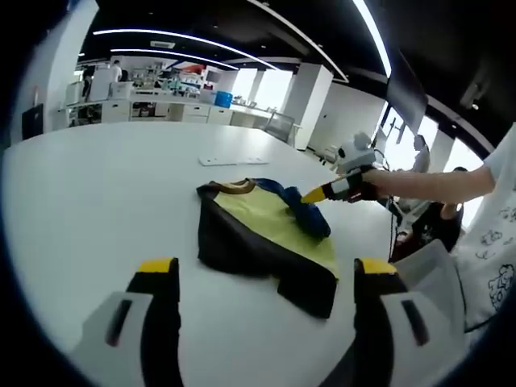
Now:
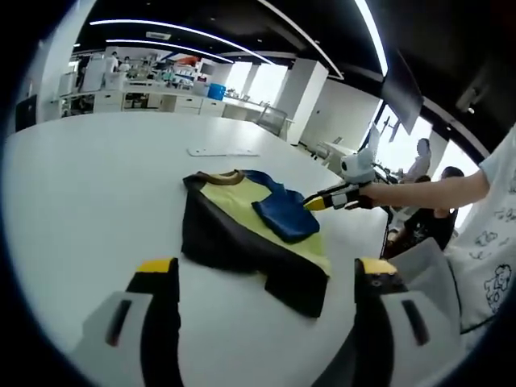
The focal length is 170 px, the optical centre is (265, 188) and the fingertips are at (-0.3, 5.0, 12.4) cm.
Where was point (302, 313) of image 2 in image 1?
[313, 314]
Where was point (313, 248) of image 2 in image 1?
[322, 252]
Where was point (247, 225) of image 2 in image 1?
[258, 231]
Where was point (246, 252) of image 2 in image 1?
[258, 257]
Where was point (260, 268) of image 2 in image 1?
[273, 273]
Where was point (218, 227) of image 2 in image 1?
[231, 235]
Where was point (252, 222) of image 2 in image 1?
[264, 229]
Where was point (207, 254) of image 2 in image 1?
[221, 260]
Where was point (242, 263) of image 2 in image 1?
[254, 267]
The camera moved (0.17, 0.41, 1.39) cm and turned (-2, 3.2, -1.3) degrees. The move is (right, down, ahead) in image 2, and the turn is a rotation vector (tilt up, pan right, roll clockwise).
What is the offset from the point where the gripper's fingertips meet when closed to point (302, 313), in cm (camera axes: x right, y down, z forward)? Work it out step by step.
Match in image 1: (313, 314)
Lens distortion: too large to triangulate
Depth by eye ≈ 19.5 cm
Right of the camera ≈ 5.5 cm
Down from the camera ≈ 18.2 cm
Offset = (right, down, depth) - fingertips = (5.5, 18.2, 19.5) - (-0.3, 5.0, 12.4) = (5.8, 13.2, 7.1) cm
Would the fingertips close on that exact spot? no
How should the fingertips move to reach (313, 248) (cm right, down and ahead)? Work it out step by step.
Match in image 1: (322, 252)
Lens distortion: small
With the camera's turn undone = (322, 252) rotated by (2, -3.2, 1.3) degrees = (310, 245)
Shift in x = 310 - 313 = -3 px, too small to triangulate
Depth by eye ≈ 30.6 cm
Right of the camera ≈ 9.3 cm
Down from the camera ≈ 11.7 cm
Offset = (right, down, depth) - fingertips = (9.3, 11.7, 30.6) - (-0.3, 5.0, 12.4) = (9.6, 6.7, 18.2) cm
Would the fingertips close on that exact spot? no
